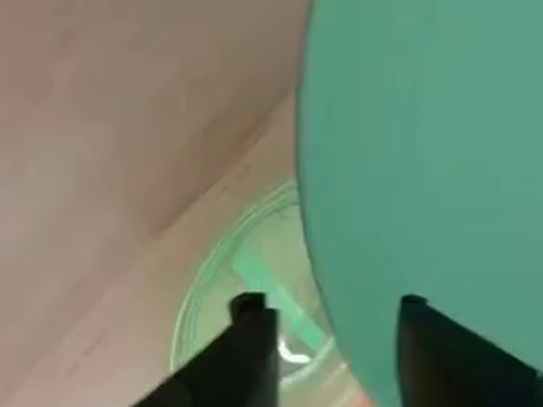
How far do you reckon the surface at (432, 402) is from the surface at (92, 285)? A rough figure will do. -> 18 cm
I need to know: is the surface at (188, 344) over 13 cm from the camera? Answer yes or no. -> yes
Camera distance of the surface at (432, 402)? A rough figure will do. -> 8 cm
